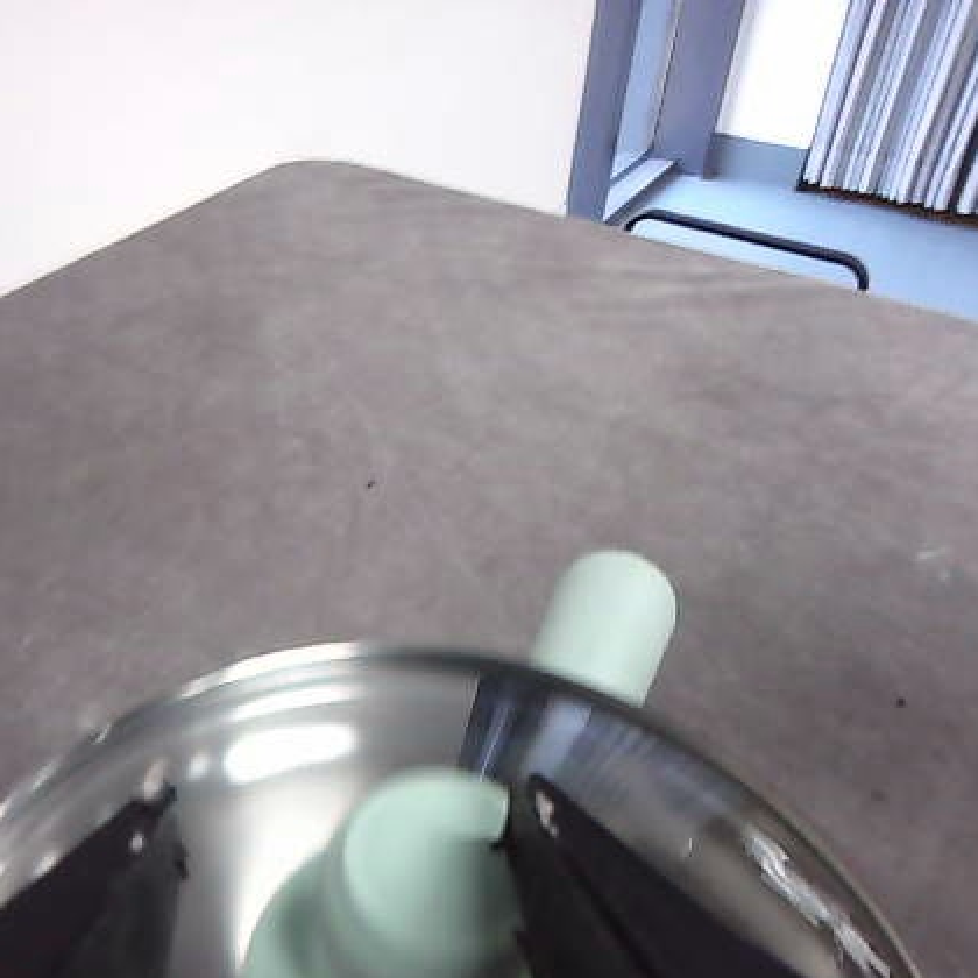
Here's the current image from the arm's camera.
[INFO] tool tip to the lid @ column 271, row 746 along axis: 82 mm
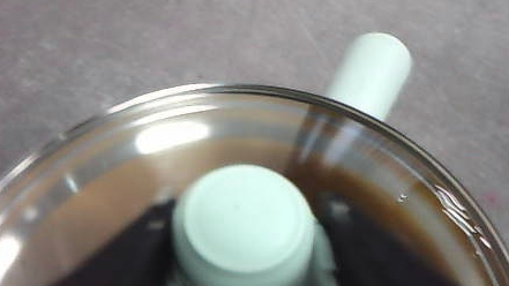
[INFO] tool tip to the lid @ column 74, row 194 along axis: 43 mm
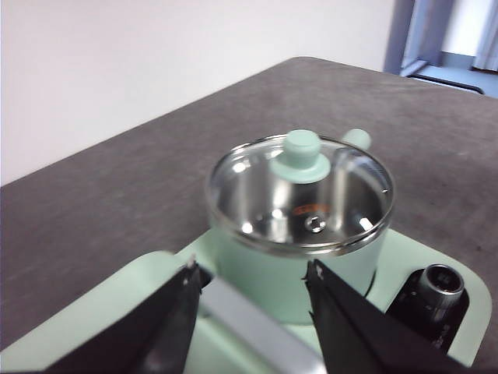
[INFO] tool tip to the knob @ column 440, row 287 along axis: 153 mm
